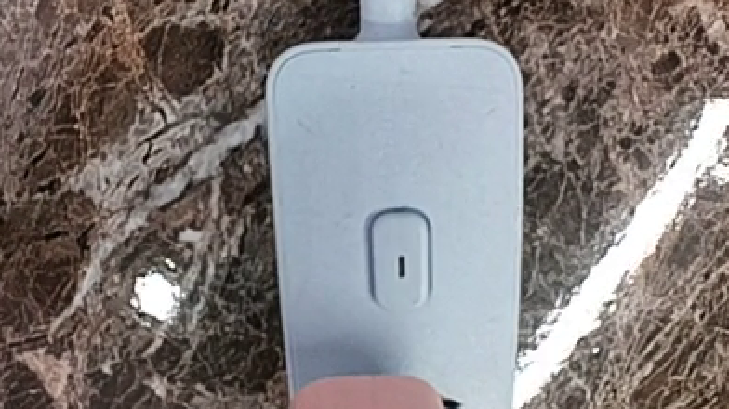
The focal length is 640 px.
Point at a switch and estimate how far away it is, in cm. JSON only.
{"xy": [402, 237], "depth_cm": 11.0}
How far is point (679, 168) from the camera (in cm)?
13.8
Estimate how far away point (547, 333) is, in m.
0.147
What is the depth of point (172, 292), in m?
0.141
